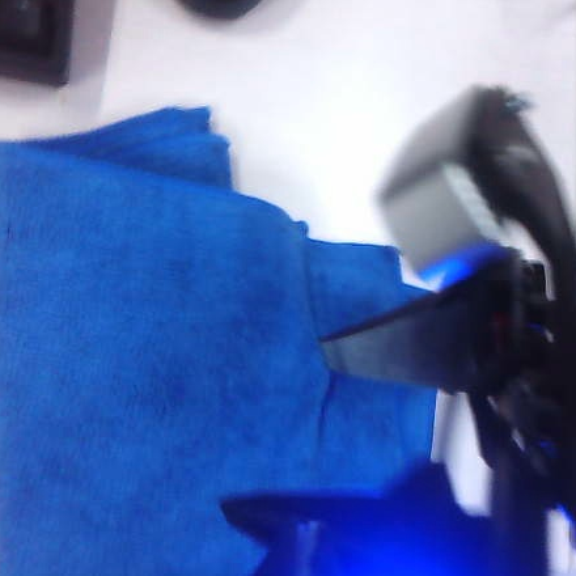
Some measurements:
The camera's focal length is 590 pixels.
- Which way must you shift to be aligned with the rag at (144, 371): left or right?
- Left
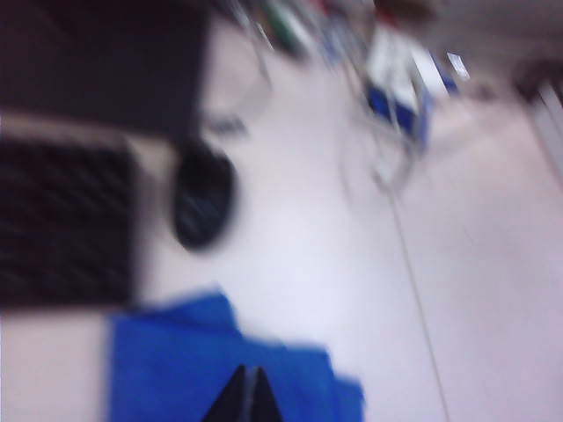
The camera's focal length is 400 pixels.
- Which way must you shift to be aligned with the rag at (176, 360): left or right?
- Left
